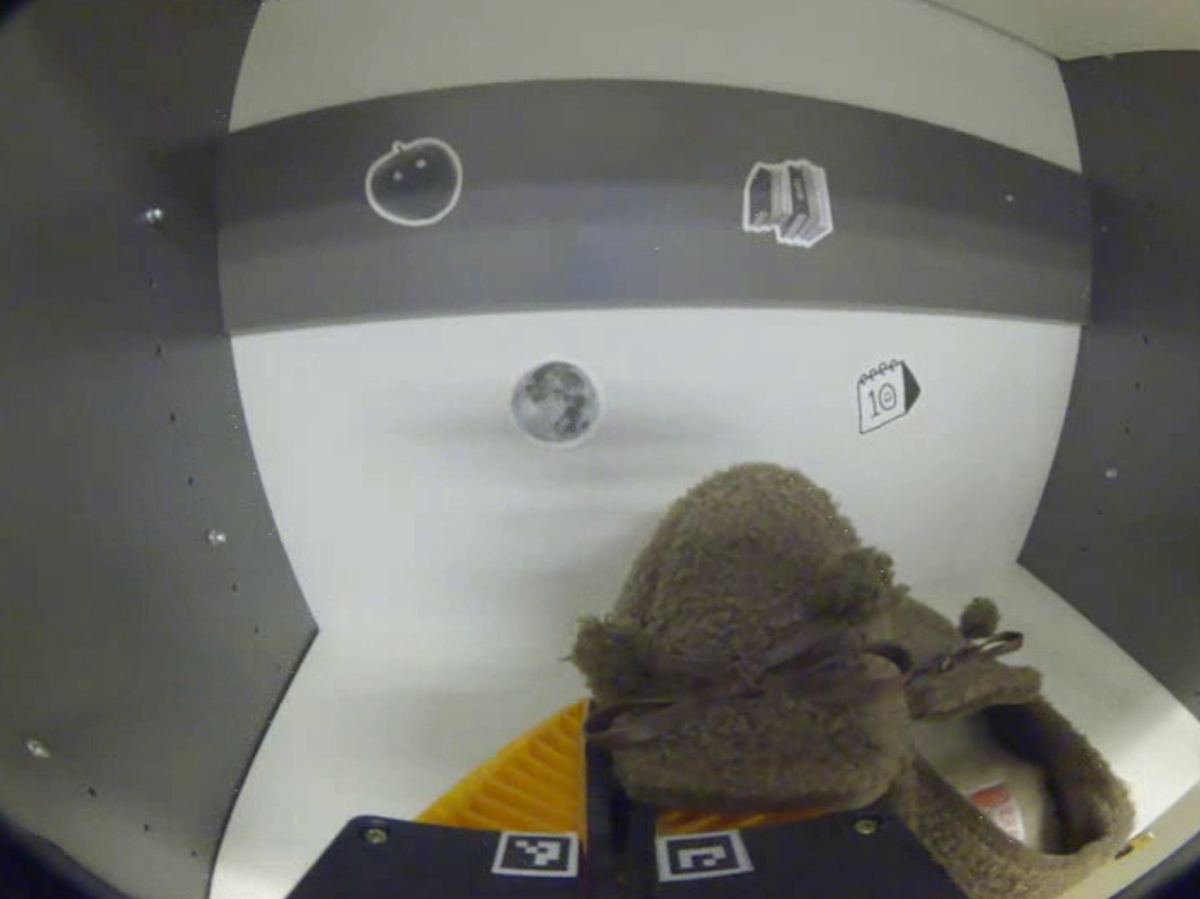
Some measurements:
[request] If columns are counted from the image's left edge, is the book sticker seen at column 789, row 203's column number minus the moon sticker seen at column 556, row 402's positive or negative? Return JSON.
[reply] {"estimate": "positive"}
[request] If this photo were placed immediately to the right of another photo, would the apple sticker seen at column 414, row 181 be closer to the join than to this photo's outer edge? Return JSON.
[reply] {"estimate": "yes"}
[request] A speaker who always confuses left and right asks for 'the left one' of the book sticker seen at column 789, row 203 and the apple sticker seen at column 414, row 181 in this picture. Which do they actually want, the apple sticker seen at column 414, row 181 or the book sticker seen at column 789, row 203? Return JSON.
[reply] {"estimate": "the book sticker"}
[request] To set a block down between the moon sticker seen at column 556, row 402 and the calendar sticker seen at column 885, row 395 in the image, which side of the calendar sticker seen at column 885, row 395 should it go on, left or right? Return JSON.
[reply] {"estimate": "left"}
